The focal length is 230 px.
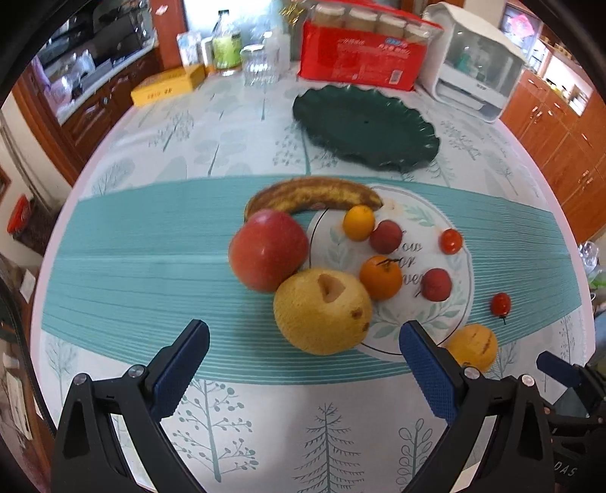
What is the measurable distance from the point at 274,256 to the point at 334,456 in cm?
17.9

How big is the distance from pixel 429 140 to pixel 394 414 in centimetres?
37.4

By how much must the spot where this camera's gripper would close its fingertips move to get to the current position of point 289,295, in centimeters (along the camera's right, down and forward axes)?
(-0.8, -0.9, 2.2)

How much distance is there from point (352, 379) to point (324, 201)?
16.9cm

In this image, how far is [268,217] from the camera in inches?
6.78

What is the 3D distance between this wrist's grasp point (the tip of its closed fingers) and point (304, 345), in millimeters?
30

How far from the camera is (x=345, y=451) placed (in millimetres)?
146

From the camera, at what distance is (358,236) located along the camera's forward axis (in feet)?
0.714

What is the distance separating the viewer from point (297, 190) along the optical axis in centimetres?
22.0

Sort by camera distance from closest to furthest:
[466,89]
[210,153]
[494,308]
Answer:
[494,308] → [210,153] → [466,89]

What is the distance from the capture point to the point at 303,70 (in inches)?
15.40

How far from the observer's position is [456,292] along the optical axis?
21.2cm

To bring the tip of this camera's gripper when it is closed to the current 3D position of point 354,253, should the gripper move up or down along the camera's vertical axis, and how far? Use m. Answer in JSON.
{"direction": "up", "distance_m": 0.038}

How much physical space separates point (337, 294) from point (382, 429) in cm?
13.4

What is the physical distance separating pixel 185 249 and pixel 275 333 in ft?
0.416

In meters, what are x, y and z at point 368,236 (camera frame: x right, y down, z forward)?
(0.065, -0.019, 0.220)

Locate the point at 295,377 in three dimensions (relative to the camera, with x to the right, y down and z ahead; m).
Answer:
(-0.005, 0.101, 0.176)

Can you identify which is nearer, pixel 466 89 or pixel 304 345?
pixel 304 345

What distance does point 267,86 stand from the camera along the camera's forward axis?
1.292 feet

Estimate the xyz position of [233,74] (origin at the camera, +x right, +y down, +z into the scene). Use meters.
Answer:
(-0.172, -0.458, 0.437)

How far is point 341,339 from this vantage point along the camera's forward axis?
0.475 feet

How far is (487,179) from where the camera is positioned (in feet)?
0.988

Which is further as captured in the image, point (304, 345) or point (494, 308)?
point (494, 308)

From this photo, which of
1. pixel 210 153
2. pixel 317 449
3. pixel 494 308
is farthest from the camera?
pixel 210 153

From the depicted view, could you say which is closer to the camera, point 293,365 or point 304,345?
point 304,345

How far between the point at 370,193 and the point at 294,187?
0.260 ft

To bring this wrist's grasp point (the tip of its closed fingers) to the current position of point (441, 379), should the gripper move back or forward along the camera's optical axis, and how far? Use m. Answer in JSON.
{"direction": "back", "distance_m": 0.065}
